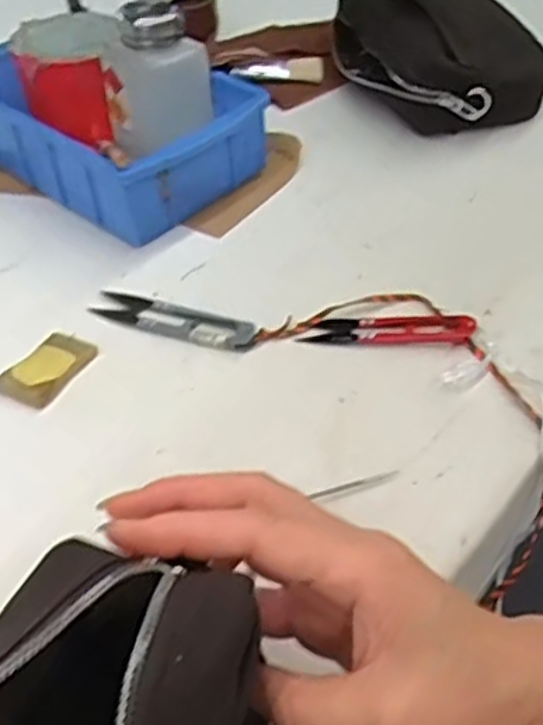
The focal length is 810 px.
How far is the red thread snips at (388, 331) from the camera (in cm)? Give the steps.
Edge pixels: (312, 329), (477, 329)
True span ≈ 9.6 cm
Span in pixels = 477 − 312 = 165 px
Distance = focal length × true span ÷ span in pixels = 810 × 9.6 ÷ 165 = 47.1 cm
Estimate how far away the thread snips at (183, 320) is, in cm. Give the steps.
Edge pixels: (89, 307), (251, 348)
True span ≈ 9.8 cm
Span in pixels = √((251 − 89)² + (348 − 307)²) = 167 px
Distance = focal length × true span ÷ span in pixels = 810 × 9.8 ÷ 167 = 47.5 cm
